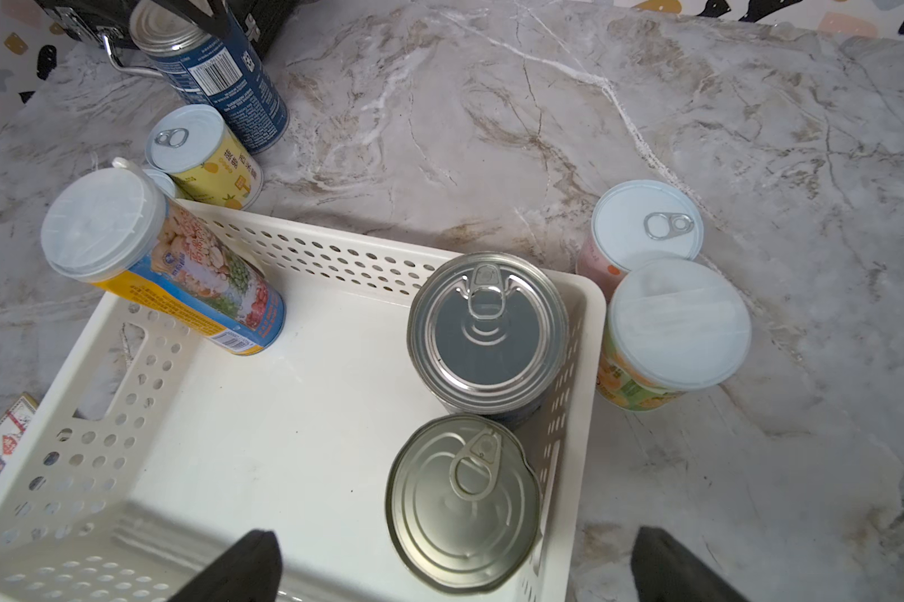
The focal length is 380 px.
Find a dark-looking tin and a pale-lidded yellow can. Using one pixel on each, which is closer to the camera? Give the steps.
Dark-looking tin: pixel (464, 493), depth ≈ 17.7 cm
Pale-lidded yellow can: pixel (192, 145), depth ≈ 33.9 cm
Compare the depths: 17.7 < 33.9
Closer: dark-looking tin
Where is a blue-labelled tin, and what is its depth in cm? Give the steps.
Position in the image: (210, 66)
Opposite edges: (180, 95), (246, 37)
Size in pixels = √((246 − 180)² + (95 − 37)²) = 88 px
Physical size ≈ 7.8 cm
Depth = focal length × physical size / size in pixels = 380 × 7.8 / 88 = 33.7 cm
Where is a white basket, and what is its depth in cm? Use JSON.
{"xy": [229, 443], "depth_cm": 30.7}
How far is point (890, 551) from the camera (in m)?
0.24
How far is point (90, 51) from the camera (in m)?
0.50
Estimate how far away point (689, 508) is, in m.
0.26
